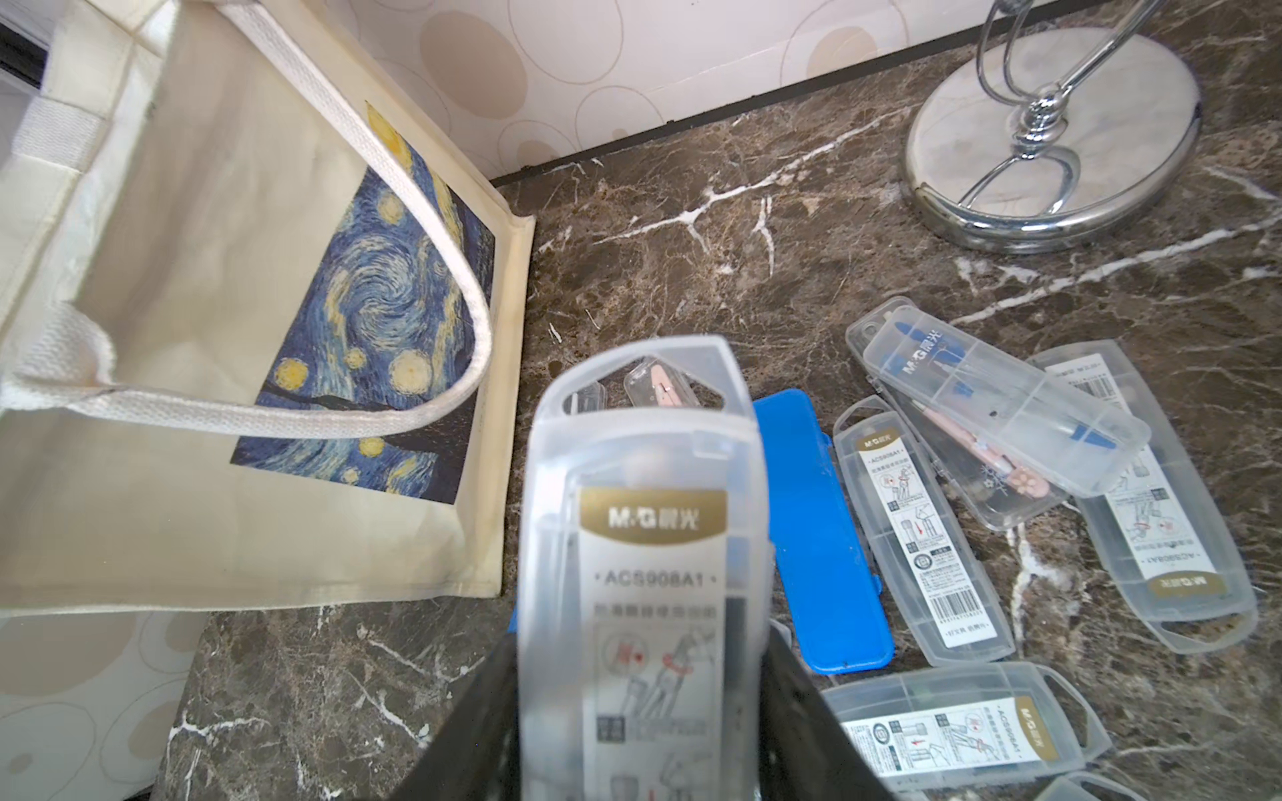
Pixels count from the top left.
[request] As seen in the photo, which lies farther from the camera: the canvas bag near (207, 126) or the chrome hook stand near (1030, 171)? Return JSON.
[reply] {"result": "chrome hook stand"}
